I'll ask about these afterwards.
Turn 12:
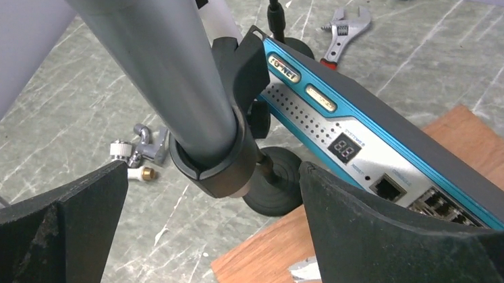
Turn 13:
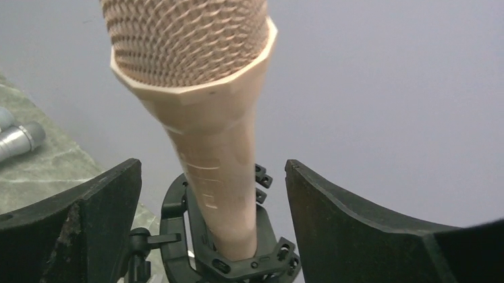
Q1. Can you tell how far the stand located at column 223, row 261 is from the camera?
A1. 16.7 cm

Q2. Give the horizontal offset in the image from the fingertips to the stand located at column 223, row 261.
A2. 0.6 cm to the right

